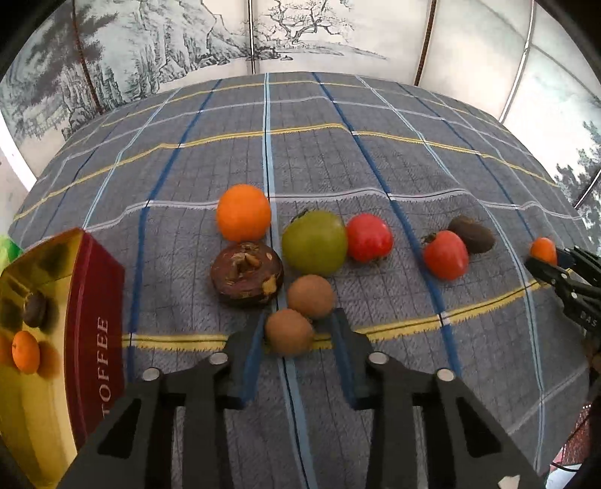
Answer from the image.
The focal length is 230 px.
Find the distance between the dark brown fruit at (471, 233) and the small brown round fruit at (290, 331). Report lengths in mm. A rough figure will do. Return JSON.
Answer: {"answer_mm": 146}
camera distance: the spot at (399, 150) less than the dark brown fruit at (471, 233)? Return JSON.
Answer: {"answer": false}
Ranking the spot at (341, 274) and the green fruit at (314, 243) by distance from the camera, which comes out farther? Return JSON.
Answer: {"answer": "spot at (341, 274)"}
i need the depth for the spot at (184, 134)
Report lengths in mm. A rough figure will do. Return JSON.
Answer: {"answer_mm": 240}
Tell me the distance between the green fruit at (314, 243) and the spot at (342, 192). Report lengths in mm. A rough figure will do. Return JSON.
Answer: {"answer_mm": 79}
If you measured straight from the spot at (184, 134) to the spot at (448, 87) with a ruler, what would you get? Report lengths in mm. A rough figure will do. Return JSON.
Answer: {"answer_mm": 802}
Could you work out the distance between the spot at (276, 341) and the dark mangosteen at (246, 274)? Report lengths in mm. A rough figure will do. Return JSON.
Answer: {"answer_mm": 37}
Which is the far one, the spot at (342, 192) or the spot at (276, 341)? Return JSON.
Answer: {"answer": "spot at (342, 192)"}
